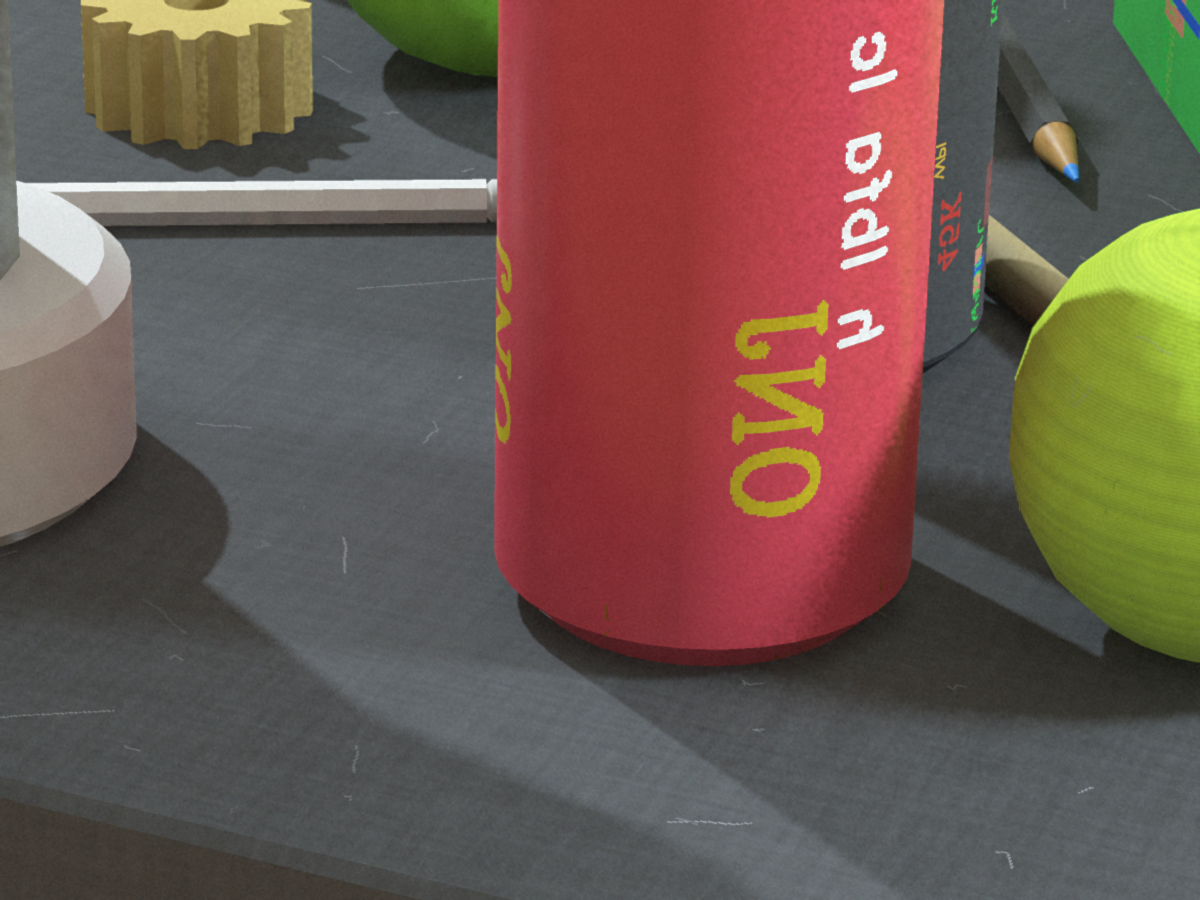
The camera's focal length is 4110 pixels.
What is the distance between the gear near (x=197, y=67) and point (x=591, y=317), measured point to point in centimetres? 21 cm.
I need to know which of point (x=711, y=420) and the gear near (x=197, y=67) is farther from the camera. The gear near (x=197, y=67).
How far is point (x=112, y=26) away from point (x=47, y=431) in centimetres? 17 cm.
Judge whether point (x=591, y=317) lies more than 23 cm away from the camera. Yes.
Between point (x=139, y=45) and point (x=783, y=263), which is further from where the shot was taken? Point (x=139, y=45).
